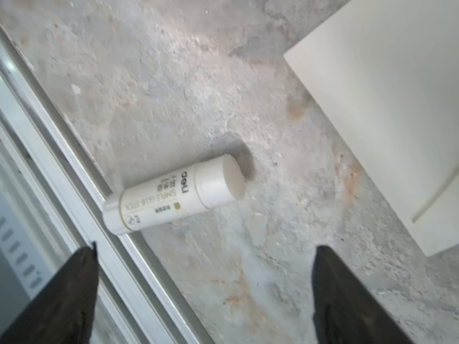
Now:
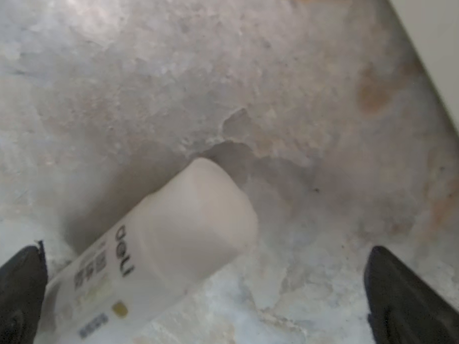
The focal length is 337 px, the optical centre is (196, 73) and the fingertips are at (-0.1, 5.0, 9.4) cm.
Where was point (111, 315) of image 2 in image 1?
[172, 207]
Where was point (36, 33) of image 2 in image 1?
[155, 78]
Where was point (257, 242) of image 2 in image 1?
[249, 194]
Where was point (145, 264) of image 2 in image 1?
[194, 191]
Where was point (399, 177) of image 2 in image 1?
[319, 159]
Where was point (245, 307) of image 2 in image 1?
[247, 243]
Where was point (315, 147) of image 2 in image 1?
[270, 138]
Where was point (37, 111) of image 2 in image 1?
[152, 112]
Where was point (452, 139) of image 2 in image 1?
[341, 137]
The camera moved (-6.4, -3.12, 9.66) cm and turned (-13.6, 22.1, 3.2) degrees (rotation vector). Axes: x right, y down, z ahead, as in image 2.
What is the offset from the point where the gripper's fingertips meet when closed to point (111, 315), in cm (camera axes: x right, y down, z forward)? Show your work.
In image 1: (172, 207)
Lens distortion: small
Without the rotation = (172, 207) rotated by (13.6, -22.1, -3.2) degrees = (42, 134)
Shift in y = 134 - 315 = -181 px
Pixels from centre = 134 - 73 = 61 px
Depth = (focal length * move down - pixels from centre * move ahead) / shift = (337 * (-3.12) - 61 * 9.66) / (-181) = (-1051.44 - 589.26) / (-181) = -1640.7 / (-181) = 9.1 cm
Right of the camera ≈ -2.3 cm
Down from the camera ≈ 6.0 cm
Offset = (right, down, depth) - fingertips = (-2.3, 6.0, 9.1) - (-0.1, 5.0, 9.4) = (-2.2, 1.0, -0.3) cm
Between the fingers? maybe
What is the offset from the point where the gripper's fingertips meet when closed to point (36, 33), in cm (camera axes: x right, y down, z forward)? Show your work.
In image 1: (155, 78)
Lens distortion: small, but non-square pixels can throw off triangulation
Depth by eye ≈ 8.2 cm
Right of the camera = (x - centre x) * depth / focal length = (36 - 196) * 8.2 / 337 = -3.9 cm
Down from the camera = (y - centre y) * depth / focal length = (33 - 73) * 8.2 / 337 = -1.0 cm
Offset = (right, down, depth) - fingertips = (-3.9, -1.0, 8.2) - (-0.1, 5.0, 9.4) = (-3.8, -6.0, -1.2) cm
Between the fingers? no
